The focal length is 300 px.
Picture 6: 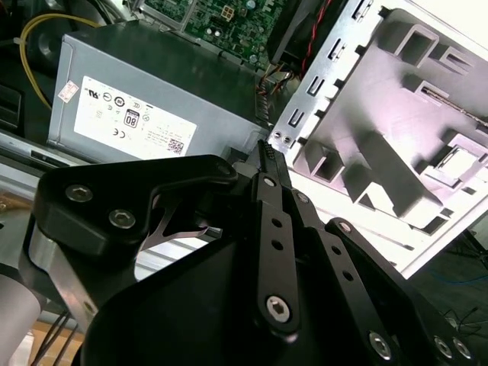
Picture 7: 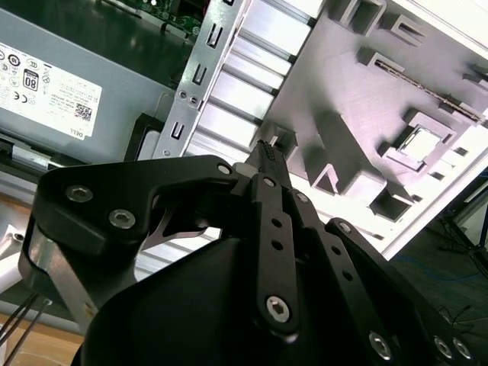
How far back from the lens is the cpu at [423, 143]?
approx. 34.9 cm
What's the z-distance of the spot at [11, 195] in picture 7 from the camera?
approx. 40.8 cm
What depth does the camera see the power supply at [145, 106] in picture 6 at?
approx. 20.0 cm
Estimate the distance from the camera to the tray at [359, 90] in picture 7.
approx. 33.4 cm
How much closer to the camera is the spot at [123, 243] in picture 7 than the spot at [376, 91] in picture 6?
26.8 cm
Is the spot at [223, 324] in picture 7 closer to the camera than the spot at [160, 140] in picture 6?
yes
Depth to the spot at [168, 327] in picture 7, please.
approx. 5.9 cm
